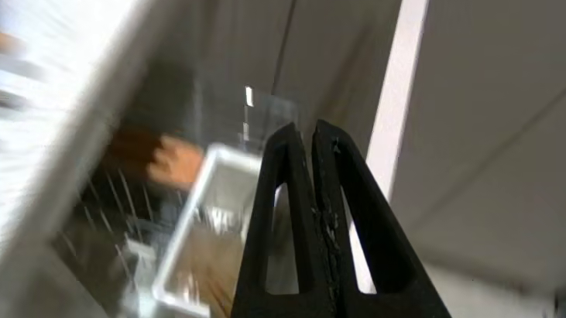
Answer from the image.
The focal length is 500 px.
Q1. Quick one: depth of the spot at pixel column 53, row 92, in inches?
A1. Looks like 7.9 in.

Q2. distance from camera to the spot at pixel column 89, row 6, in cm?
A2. Its depth is about 21.7 cm.

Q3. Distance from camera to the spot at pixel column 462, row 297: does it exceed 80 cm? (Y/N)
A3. Y

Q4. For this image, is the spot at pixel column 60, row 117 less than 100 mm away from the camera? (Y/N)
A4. N

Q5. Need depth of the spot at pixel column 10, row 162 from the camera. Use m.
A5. About 0.192 m from the camera.

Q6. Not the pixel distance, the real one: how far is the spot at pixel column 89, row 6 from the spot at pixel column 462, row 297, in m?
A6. Roughly 1.063 m.

